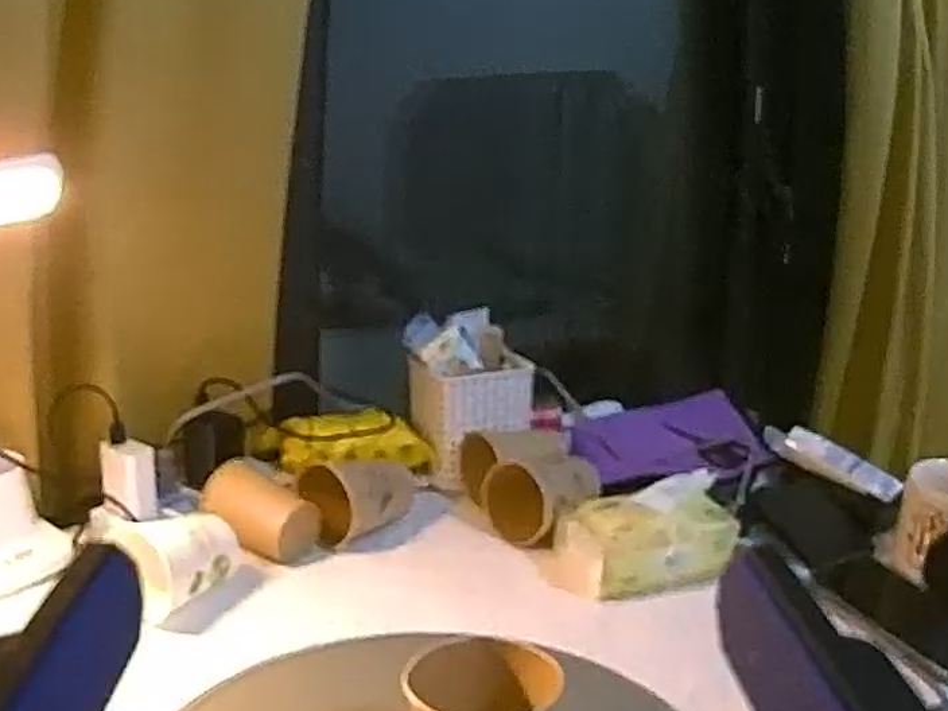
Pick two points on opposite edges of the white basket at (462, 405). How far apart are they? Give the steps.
Actual size ≈ 11.5 cm
Edges: (413, 423), (530, 418)
Apparent size = √((530 - 413)² + (423 - 418)²) = 117 px
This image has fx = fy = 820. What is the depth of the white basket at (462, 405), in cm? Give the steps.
Distance from the camera = focal length · actual size / apparent size = 820 · 11.5 / 117 = 80.6 cm
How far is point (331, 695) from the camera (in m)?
0.467
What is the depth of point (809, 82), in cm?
120.1
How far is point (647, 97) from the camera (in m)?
1.284
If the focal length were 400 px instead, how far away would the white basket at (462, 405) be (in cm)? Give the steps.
Distance from the camera = focal length · actual size / apparent size = 400 · 11.5 / 117 = 39.3 cm
